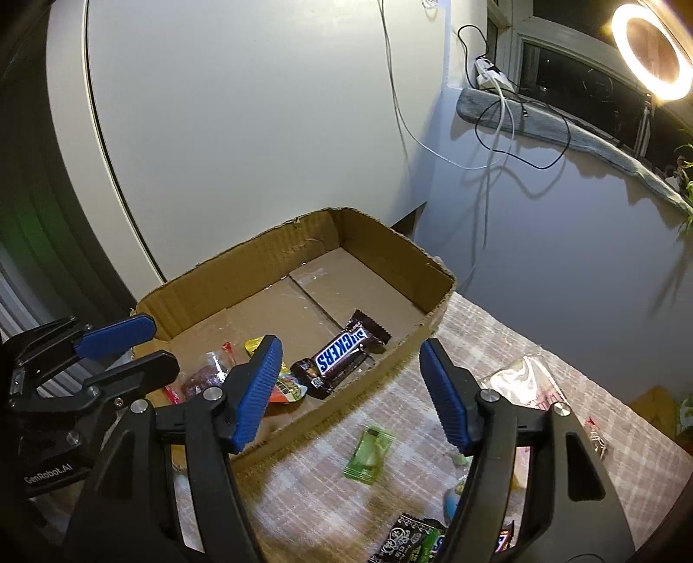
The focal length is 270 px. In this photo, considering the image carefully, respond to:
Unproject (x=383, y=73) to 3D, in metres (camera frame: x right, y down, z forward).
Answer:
(0.056, -0.317, 0.334)

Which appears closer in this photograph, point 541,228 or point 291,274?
point 291,274

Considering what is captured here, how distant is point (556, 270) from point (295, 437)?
644 mm

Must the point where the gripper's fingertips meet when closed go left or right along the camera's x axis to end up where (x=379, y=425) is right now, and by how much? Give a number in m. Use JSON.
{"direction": "right", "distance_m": 0.023}

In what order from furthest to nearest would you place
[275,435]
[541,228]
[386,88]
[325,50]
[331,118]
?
[541,228] > [386,88] > [331,118] > [325,50] > [275,435]

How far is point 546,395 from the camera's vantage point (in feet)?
0.505

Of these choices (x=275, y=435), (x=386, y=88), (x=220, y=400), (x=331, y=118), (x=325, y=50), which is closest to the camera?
(x=220, y=400)

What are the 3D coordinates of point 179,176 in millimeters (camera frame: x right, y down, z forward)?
(-165, -94, 211)

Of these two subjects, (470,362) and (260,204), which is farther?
(260,204)

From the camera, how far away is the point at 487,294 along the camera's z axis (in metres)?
0.687

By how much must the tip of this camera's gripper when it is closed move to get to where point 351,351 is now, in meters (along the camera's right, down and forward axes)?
(0.001, 0.027, 0.080)

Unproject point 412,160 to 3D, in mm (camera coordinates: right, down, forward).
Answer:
(138, -243, 529)

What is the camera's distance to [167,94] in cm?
15.5

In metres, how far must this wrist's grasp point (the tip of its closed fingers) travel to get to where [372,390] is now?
0.102

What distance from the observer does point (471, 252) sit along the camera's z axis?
664 mm

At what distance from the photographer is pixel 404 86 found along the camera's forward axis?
385mm

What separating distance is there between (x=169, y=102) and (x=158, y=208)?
0.342 ft

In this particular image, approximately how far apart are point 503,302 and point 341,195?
1.786 feet

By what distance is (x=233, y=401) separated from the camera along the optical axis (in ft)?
0.234

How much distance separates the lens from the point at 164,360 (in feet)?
0.325

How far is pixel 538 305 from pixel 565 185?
32.5cm

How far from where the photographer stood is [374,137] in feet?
1.322

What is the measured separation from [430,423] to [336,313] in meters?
0.136

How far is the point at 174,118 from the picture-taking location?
17.4cm

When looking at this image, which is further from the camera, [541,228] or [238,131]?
[541,228]

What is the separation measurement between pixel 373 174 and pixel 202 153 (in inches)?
12.22

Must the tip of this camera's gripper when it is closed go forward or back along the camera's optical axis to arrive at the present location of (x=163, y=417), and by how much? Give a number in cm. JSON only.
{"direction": "back", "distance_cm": 6.8}
